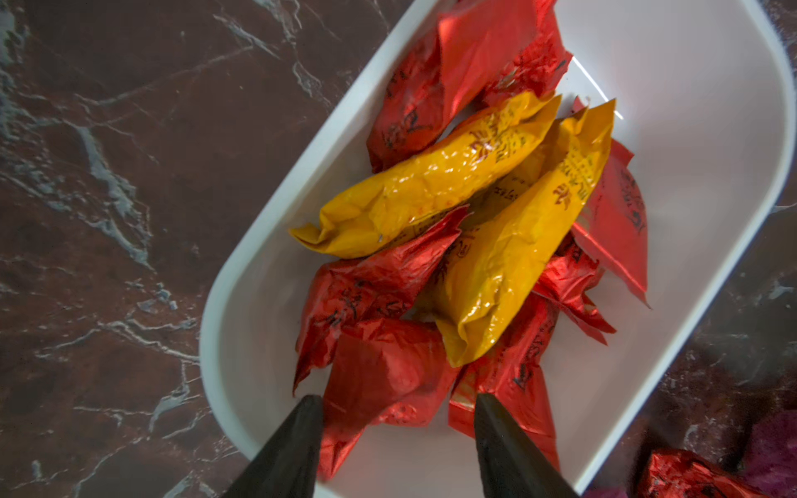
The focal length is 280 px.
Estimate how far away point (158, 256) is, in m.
0.141
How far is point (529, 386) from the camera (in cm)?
13.1
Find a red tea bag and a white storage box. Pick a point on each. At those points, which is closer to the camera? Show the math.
Red tea bag: at (372, 287), depth ≈ 10.9 cm
White storage box: at (690, 63), depth ≈ 13.5 cm
Compare the depths: 10.9 < 13.5
Closer: red tea bag
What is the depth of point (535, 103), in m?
0.109
